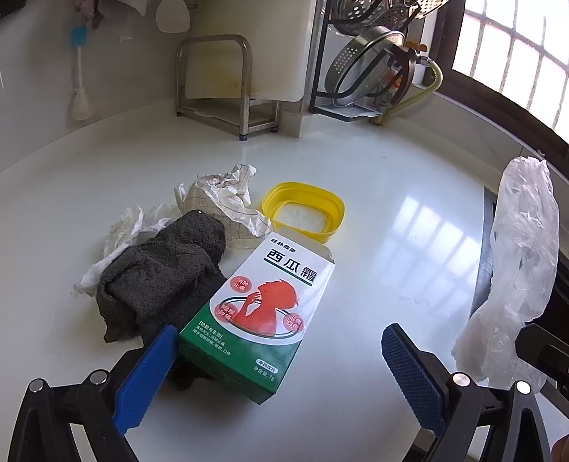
What distance separates the steel rack seen at (247, 86) from the white counter seen at (385, 233)?
Answer:
about 27.0 cm
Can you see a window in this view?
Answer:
Yes, at the top right
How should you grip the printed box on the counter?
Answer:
Gently by its sides, without crushing it
Along the viewing direction, how far away is the steel rack seen at (247, 86)?
Answer:
about 32.0 cm
What is the distance between the camera and the dark grey cloth seen at (160, 279)?
Answer:
about 12.6 cm
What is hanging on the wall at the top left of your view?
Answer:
A utensil with a blue part
How far away from the viewer does the white counter seen at (385, 233) sit?
Answer:
about 24.6 cm
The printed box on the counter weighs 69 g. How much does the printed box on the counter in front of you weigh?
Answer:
69 g
